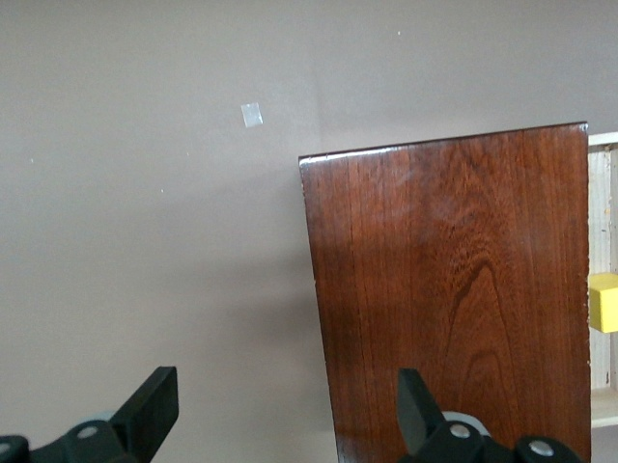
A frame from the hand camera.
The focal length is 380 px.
How far do the arm's fingertips sit from the yellow block located at (602, 284)? Report lengths in centimetres. Digits only.
41

